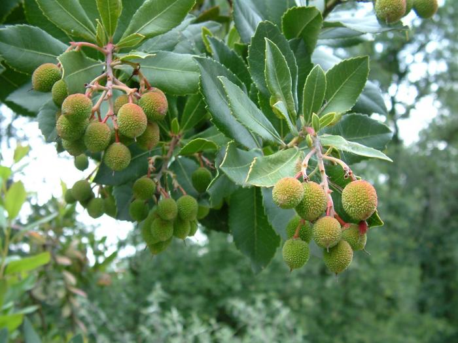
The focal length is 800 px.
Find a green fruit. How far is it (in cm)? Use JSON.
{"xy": [312, 202], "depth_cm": 34.8}
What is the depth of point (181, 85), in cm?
39.8
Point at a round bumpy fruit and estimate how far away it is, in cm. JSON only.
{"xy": [359, 200], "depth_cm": 34.6}
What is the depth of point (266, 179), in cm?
35.1
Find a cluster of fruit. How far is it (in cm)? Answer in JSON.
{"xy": [326, 223], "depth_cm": 34.8}
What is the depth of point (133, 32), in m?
0.398
